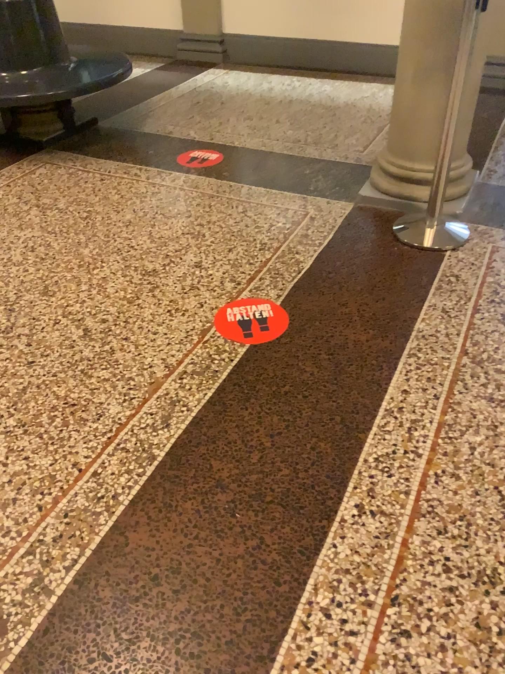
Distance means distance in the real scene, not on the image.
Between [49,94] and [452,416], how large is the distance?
294cm

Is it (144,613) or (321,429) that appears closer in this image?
(144,613)

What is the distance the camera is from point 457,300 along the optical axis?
2.27 m

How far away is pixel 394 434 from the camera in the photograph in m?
1.73

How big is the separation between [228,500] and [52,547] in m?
0.48

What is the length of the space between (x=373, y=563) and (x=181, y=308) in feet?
4.16

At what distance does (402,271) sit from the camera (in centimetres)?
246

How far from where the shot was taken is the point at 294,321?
220 centimetres

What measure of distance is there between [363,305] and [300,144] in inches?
73.9

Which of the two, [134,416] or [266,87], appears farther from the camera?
[266,87]

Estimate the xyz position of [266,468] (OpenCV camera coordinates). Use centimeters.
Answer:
(4, 41, 164)

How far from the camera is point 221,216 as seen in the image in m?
2.92

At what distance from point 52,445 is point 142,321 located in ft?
2.16

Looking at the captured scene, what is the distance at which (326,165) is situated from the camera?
343cm

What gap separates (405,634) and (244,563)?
0.41m

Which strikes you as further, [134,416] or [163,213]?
[163,213]

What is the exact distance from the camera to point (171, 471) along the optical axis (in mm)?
1644

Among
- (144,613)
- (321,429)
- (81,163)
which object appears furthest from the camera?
(81,163)

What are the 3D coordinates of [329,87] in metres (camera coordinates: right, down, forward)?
(0.68, -2.13, 4.89)

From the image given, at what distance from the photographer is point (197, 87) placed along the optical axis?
16.2 ft

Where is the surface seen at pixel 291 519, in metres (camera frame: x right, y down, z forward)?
(0.11, 0.51, 1.50)

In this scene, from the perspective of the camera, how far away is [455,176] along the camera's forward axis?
3.09m

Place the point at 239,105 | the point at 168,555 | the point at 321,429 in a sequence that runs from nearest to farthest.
the point at 168,555
the point at 321,429
the point at 239,105
